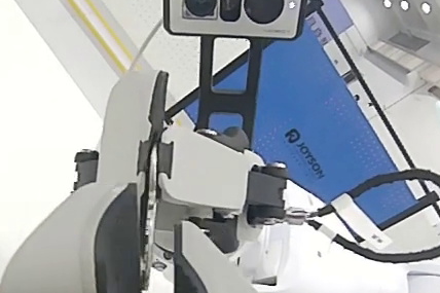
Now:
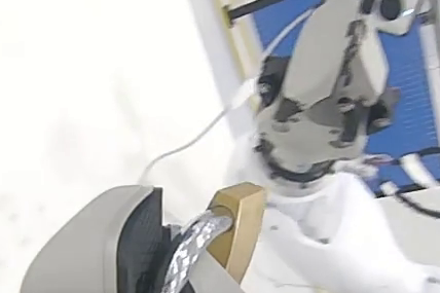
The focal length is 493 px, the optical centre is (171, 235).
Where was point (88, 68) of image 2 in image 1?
out of view
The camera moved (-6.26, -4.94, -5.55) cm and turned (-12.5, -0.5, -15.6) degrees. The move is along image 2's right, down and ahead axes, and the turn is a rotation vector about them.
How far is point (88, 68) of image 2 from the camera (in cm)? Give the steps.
Match in image 1: out of view, so can't triangulate
Depth by eye ≈ 41.6 cm
